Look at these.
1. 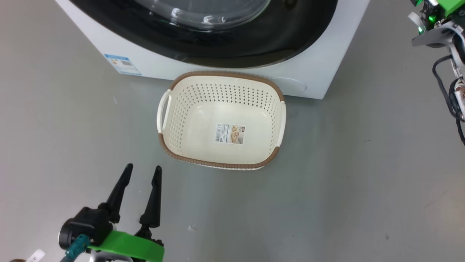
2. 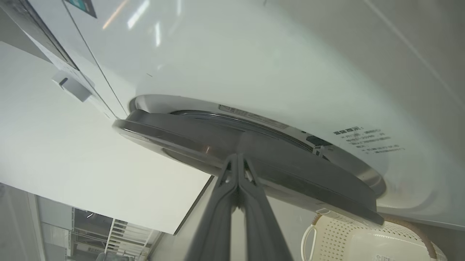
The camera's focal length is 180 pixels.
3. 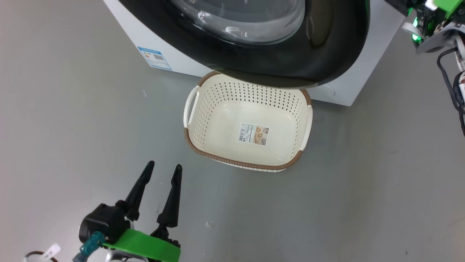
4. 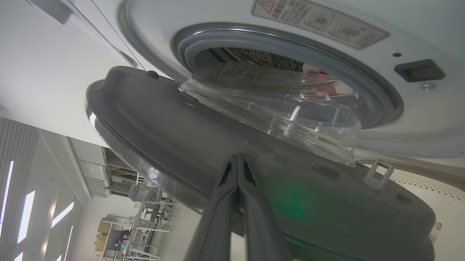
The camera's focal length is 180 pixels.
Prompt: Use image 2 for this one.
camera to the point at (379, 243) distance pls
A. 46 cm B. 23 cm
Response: A

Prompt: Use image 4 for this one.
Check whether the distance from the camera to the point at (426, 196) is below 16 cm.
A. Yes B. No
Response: B

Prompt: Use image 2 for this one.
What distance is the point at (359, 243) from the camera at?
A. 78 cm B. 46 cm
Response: B

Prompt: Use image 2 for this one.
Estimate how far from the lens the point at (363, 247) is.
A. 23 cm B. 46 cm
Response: B

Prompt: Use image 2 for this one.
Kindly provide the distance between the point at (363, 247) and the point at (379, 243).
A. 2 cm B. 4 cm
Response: B

